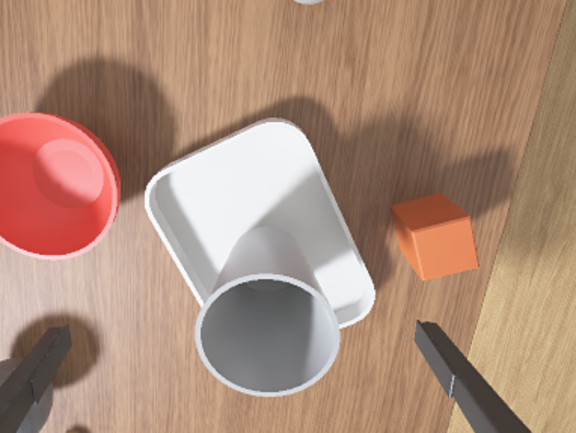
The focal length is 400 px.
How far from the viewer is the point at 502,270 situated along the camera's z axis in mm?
1068

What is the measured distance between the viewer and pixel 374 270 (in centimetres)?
31.6

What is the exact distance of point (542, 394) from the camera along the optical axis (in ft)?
3.997

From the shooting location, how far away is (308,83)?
0.261m

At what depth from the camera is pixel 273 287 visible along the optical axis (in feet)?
1.015

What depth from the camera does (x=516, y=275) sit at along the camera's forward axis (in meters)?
1.074

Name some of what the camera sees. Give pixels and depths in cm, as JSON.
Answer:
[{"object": "block", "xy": [435, 236], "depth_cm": 25.6}, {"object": "cup", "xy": [267, 319], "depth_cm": 28.6}, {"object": "tray", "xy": [252, 199], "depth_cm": 28.6}, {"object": "bowl", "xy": [42, 184], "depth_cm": 27.1}]
